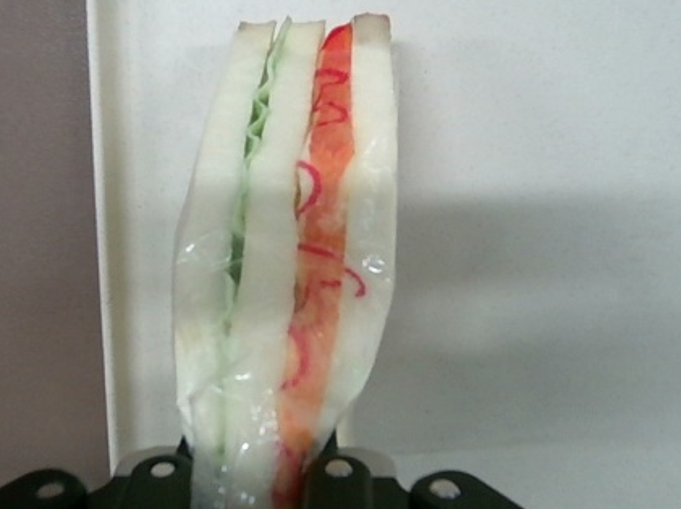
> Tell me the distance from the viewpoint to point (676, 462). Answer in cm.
24.4cm
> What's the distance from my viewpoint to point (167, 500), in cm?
10.9cm
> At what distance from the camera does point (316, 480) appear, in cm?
11.6cm
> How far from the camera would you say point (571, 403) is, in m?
0.238m
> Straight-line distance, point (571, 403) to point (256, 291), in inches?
6.2in
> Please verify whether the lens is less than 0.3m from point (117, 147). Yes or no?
yes
